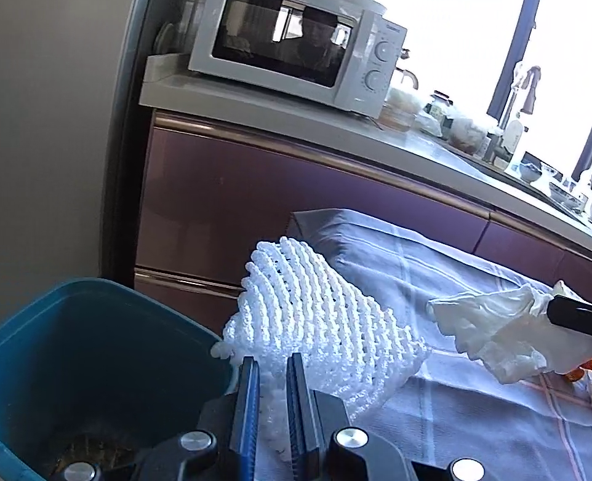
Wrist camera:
If you stretched a string from point (96, 91) straight to point (398, 480), how long would it be? Give it in cm. Roughly is fine. Tell me briefly.
Looks like 58 centimetres.
Judge whether point (206, 186) lies more than 36 centimetres away from the camera. (yes/no)
yes
Please compute the straight-line distance between point (541, 181) and point (108, 131). Give it in cm. Roughly is fine. Tell me briefly.
About 155 centimetres, straight-line.
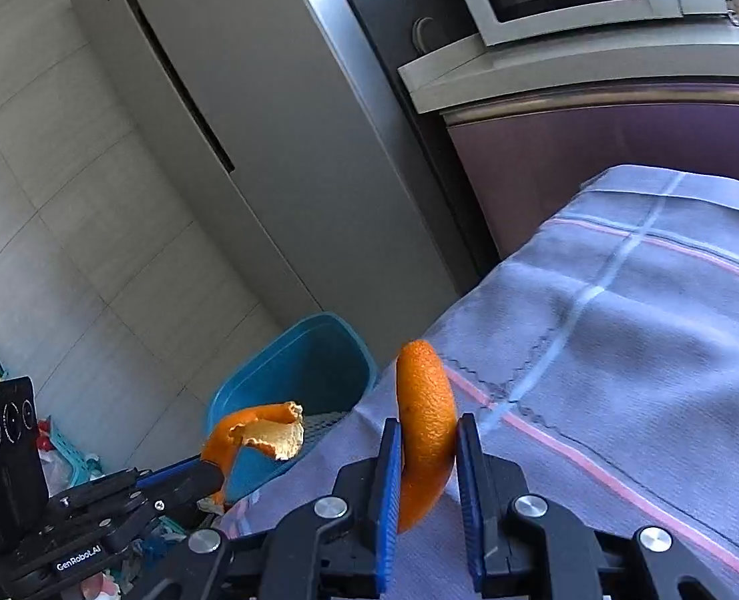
If you stretched a string from point (301, 244) straight to point (624, 452), how long would it be? Give it in cm. Roughly is fine. Tell me briefly.
Looks like 91 centimetres.
Judge whether point (414, 51) lies more than 100 centimetres away from the camera. (yes/no)
no
Please compute the straight-line distance between point (651, 13) and point (424, 32). Give it in cm. Roughly is fine. Tell me briefly.
About 39 centimetres, straight-line.
